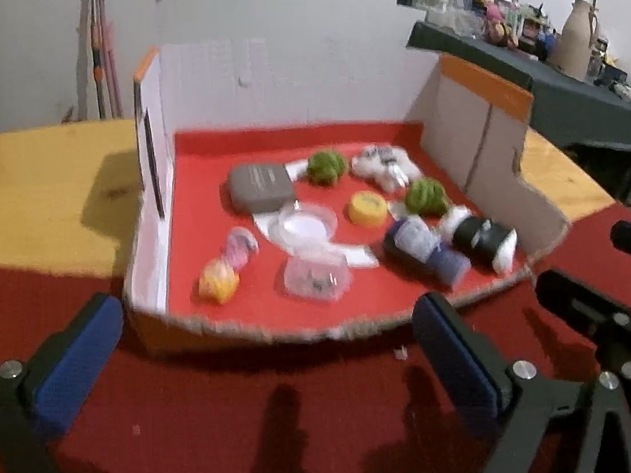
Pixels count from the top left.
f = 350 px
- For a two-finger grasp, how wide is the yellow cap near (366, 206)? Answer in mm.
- 31 mm
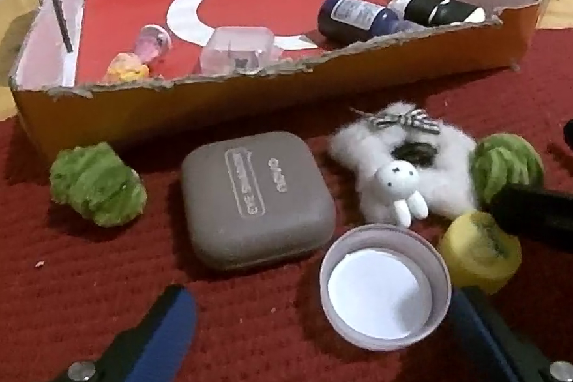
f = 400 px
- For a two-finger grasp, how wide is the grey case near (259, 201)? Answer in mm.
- 46 mm
